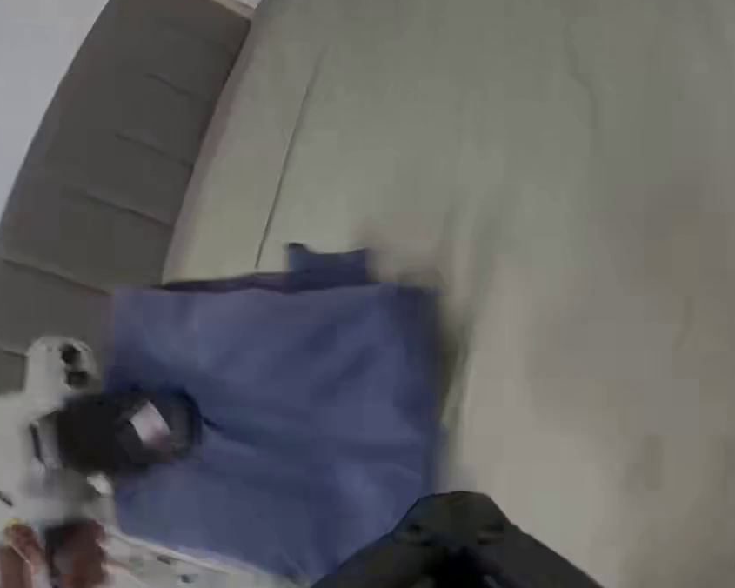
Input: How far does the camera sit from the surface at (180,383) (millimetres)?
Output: Estimated at 303 mm.
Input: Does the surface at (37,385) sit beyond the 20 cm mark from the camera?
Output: Yes
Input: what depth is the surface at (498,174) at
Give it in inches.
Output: The surface at (498,174) sits about 10.3 in away.
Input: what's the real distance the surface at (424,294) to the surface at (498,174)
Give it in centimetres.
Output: Straight line: 7.9 cm.
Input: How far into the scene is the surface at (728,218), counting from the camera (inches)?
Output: 6.0 in or so.
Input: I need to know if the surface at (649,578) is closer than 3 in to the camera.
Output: No
